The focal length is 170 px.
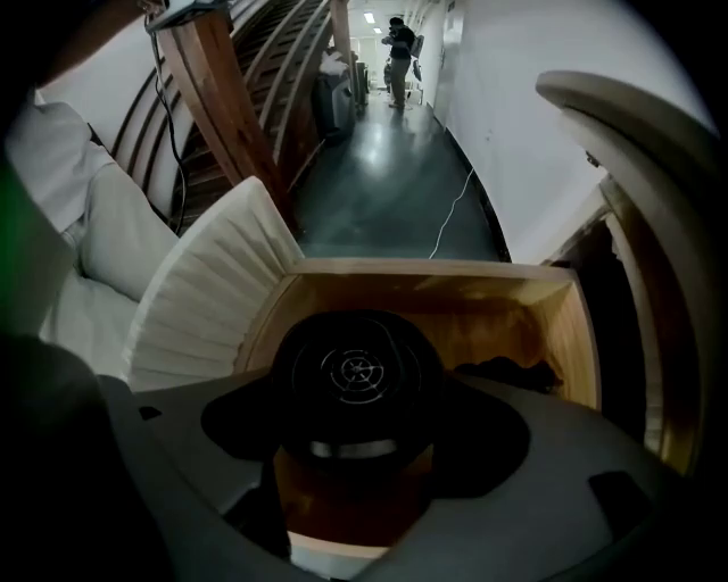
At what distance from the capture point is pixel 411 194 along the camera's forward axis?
1076 mm

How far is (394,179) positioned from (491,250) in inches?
33.44

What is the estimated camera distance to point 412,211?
1012mm

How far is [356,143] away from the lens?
1431 millimetres

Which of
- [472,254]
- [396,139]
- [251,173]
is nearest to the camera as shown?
[251,173]

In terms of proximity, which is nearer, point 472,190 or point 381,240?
point 381,240

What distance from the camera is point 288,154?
0.932m

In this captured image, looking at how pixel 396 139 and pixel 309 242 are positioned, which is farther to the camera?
pixel 396 139

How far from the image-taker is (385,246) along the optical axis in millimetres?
923

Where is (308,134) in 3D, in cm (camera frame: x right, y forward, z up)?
(-43.3, 110.1, 125.2)

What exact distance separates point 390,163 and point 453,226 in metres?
0.807

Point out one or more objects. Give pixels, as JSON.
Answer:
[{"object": "open wooden drawer", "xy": [547, 331]}, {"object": "hair dryer", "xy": [355, 372]}]

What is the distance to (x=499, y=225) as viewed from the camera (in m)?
0.827

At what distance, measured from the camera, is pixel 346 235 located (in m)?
0.964

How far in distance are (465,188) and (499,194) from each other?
36.4cm

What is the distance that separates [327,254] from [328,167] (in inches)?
34.97

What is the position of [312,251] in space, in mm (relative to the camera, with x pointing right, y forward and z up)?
(-278, 935, 199)

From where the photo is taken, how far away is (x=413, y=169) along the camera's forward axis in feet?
3.952
